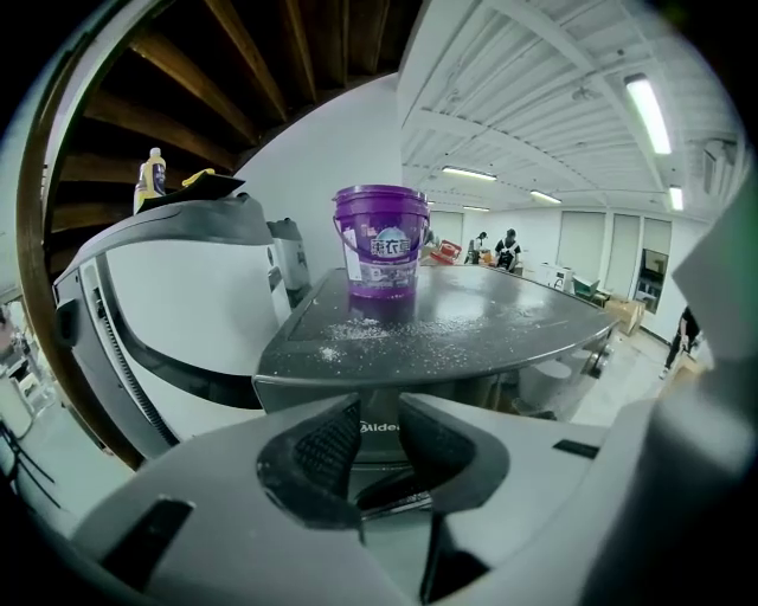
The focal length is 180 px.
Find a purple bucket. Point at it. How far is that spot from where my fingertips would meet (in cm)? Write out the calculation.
Where the fingertips would meet: at (389, 386), depth: about 11.0 cm
Purple bucket: at (380, 221), depth: about 24.8 cm
Forward = object depth - fingertip depth = 24.8 - 11.0 = 13.8 cm
Right of the fingertips: about -0.3 cm
Down from the fingertips: about -17.5 cm
Straight-line distance = sqrt(forward^2 + right^2 + down^2) = sqrt(13.8^2 + (-0.3)^2 + (-17.5)^2) = 22.3 cm
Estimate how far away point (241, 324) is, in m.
0.309
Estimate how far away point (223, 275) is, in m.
0.268
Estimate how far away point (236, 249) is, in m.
0.294
